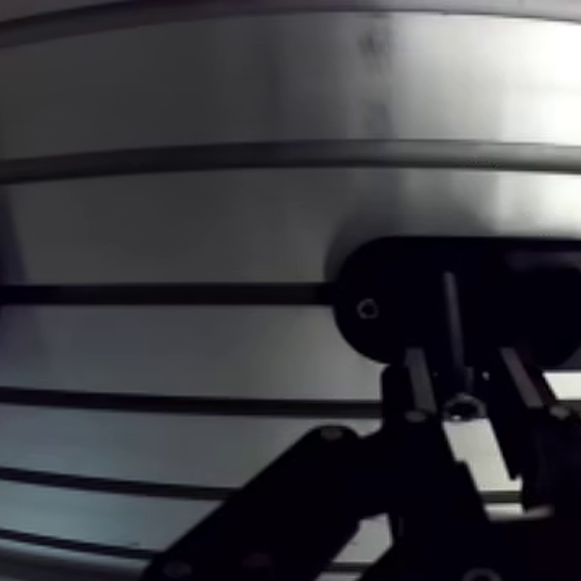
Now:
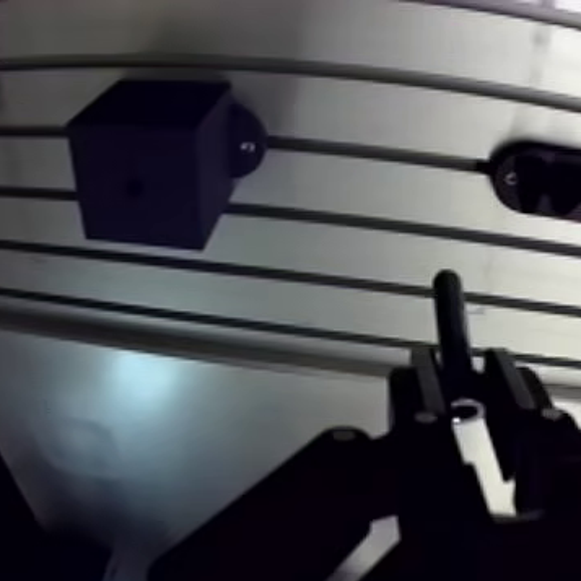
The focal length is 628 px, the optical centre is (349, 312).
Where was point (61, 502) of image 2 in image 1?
out of view
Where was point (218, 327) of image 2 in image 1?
[33, 544]
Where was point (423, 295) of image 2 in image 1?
hidden
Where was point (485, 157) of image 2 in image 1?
[321, 275]
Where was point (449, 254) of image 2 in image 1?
hidden
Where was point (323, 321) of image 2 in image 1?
[152, 539]
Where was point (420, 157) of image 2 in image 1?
[220, 291]
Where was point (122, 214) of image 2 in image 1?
out of view
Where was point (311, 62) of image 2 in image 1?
[30, 162]
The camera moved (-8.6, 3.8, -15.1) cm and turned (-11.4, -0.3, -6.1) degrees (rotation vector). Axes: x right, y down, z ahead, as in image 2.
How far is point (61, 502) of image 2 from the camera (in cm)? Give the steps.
Match in image 1: out of view, so can't triangulate
Depth by eye ≈ 65.7 cm
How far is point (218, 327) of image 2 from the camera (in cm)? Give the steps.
Match in image 1: (33, 544)
Lens distortion: too large to triangulate
Depth by eye ≈ 47.1 cm
